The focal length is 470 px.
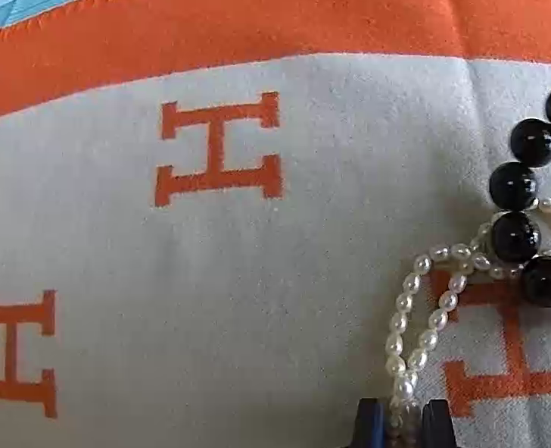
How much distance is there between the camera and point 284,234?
0.459 feet

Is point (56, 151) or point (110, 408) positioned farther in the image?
point (56, 151)

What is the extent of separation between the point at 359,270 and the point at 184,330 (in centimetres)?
5.5

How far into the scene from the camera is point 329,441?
11.4 centimetres

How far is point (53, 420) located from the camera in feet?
0.434

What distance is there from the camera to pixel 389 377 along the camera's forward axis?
0.118 m

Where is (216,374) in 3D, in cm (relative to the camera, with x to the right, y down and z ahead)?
(-1.8, 4.2, 12.7)

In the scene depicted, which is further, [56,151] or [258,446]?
[56,151]

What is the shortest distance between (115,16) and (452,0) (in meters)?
0.153

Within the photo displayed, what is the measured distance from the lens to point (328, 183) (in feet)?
0.472

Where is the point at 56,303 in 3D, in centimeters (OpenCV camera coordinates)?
(-7.7, 2.4, 14.8)

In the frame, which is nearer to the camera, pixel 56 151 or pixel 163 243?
pixel 163 243

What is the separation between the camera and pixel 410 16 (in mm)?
168

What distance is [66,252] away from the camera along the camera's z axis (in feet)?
0.506

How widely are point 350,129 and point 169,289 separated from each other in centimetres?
7.6

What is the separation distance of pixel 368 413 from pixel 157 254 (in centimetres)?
8.2

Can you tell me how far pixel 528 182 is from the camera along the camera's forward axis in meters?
0.114
